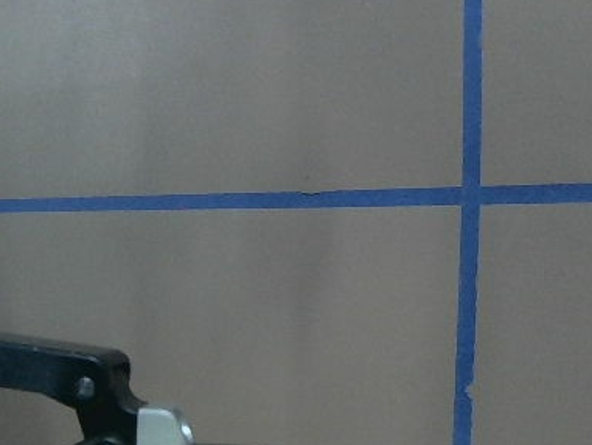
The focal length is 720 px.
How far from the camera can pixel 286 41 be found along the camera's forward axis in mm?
450

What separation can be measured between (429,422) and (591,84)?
194 millimetres

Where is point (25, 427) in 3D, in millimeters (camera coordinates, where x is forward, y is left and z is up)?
(506, 194, -146)

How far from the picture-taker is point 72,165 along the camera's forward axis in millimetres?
515

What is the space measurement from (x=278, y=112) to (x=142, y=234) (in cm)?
12.4

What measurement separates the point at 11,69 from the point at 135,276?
202 mm

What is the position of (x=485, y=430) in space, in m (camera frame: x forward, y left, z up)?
(0.368, -0.099, -0.108)

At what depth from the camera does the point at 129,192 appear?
1.608 ft

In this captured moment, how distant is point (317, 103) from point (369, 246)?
0.09m

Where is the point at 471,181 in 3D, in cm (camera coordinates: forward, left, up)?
(38.9, -9.5, 2.2)

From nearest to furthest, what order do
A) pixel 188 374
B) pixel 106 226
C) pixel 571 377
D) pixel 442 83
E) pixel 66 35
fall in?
pixel 571 377 < pixel 442 83 < pixel 188 374 < pixel 106 226 < pixel 66 35

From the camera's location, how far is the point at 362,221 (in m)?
0.41

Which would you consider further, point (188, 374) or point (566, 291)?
point (188, 374)

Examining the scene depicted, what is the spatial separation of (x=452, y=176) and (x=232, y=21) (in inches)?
7.12

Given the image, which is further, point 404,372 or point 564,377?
point 404,372

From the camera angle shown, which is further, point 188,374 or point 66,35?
point 66,35

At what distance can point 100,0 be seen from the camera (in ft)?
1.71

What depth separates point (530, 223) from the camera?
37.2cm

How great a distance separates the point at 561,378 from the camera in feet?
1.17

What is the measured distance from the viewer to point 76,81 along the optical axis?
1.713 feet

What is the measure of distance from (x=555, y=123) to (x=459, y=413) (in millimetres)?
159

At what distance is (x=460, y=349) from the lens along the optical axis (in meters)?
0.38

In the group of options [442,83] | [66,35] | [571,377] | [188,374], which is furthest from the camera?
[66,35]
